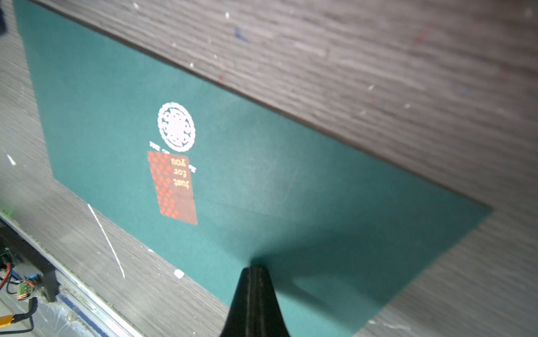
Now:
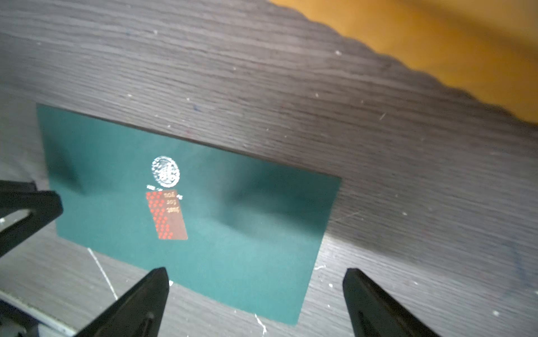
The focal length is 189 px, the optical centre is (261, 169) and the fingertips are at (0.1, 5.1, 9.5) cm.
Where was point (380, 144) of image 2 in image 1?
out of view
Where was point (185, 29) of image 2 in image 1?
out of view
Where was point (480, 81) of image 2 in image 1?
out of view
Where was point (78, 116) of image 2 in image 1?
[62, 21]
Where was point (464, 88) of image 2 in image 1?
out of view
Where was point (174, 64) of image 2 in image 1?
out of view
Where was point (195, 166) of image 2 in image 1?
[220, 127]
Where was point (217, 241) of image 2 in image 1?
[236, 239]
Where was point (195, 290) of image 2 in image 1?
[203, 286]
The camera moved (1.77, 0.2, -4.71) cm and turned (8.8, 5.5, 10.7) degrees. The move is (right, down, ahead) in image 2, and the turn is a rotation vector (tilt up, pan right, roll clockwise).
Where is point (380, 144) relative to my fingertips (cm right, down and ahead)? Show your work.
Match in image 1: out of view, so can't triangulate
Estimated depth ~ 9.6 cm
Right of the camera = (x - centre x) * depth / focal length = (380 - 261) * 9.6 / 189 = 6.0 cm
Down from the camera = (y - centre y) * depth / focal length = (144 - 169) * 9.6 / 189 = -1.3 cm
Offset = (right, down, depth) - fingertips = (6.0, -1.3, 9.6) - (0.1, 5.1, 9.5) = (5.9, -6.4, 0.1) cm
Between the fingers? no
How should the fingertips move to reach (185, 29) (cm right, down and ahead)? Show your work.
Match in image 1: out of view, so can't triangulate
Estimated depth ~ 10.3 cm
Right of the camera ~ -4.2 cm
Down from the camera ~ -7.1 cm
Offset = (right, down, depth) - fingertips = (-4.2, -7.1, 10.3) - (0.1, 5.1, 9.5) = (-4.3, -12.2, 0.8) cm
Between the fingers? no
